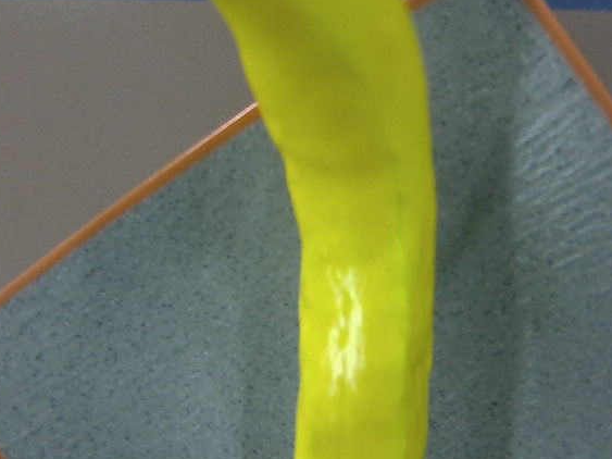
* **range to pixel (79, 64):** 21.7 centimetres.
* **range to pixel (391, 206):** 12.9 centimetres.
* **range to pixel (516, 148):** 13.6 centimetres.
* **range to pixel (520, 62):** 12.8 centimetres.
